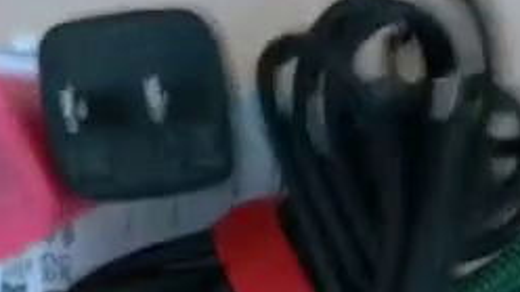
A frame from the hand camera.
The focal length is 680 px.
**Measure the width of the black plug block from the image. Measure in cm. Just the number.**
3.2

